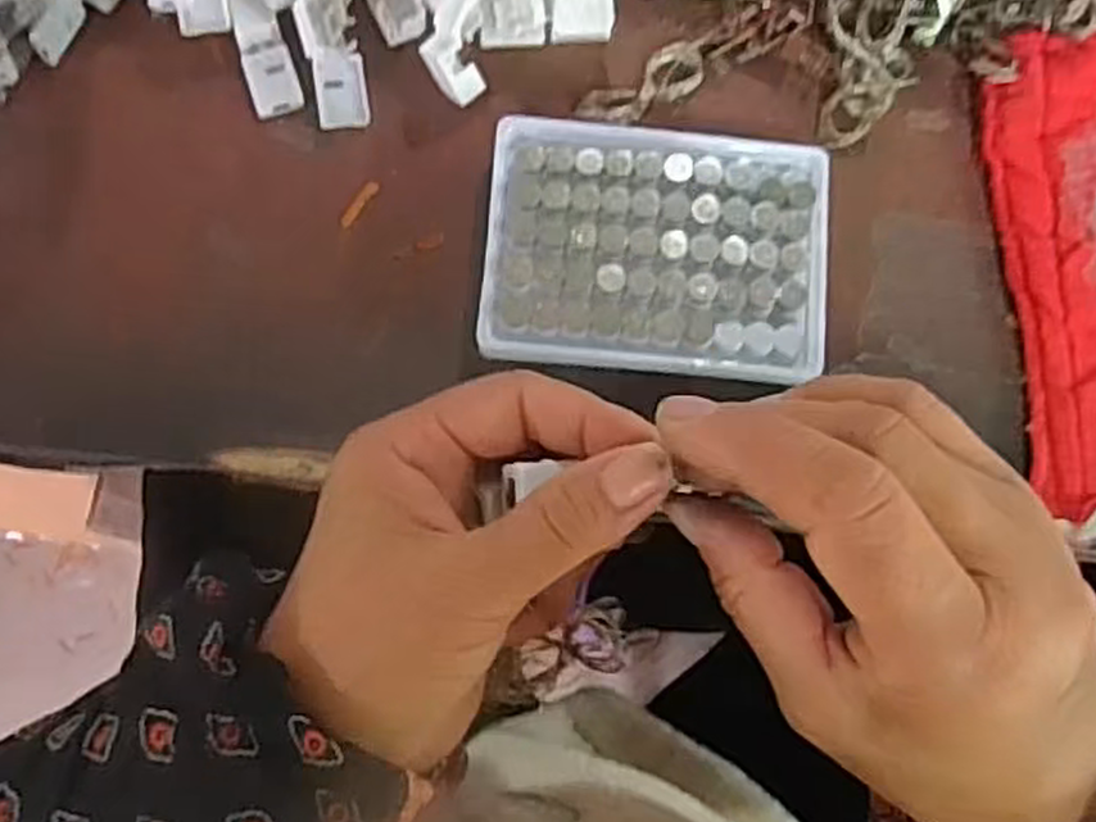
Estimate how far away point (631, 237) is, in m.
0.378
